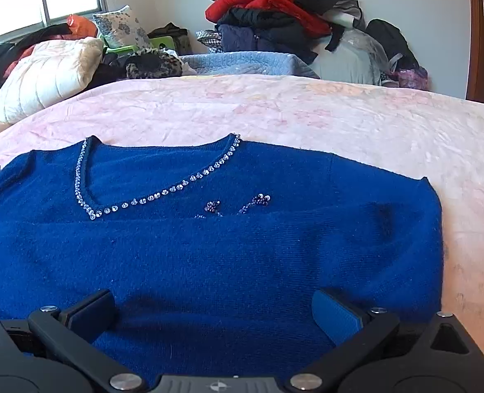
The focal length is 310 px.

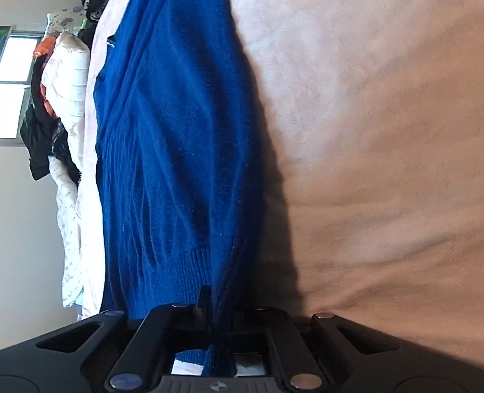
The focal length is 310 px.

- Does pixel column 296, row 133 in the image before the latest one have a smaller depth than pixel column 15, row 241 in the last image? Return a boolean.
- true
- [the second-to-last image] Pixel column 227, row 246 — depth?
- approx. 16.5 cm
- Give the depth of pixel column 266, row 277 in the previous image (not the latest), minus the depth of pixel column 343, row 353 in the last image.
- 8.5 cm
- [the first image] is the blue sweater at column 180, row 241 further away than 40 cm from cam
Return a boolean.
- false
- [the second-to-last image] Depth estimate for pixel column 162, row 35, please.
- approx. 228.6 cm
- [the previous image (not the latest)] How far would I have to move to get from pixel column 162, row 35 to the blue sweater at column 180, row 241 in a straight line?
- approx. 261.3 cm
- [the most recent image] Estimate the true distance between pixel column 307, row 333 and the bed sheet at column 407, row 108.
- approx. 7.3 cm
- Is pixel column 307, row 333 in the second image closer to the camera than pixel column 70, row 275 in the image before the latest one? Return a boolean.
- true
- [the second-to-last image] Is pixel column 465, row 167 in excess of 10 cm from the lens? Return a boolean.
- true
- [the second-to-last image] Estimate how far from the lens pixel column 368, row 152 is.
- approx. 27.0 cm
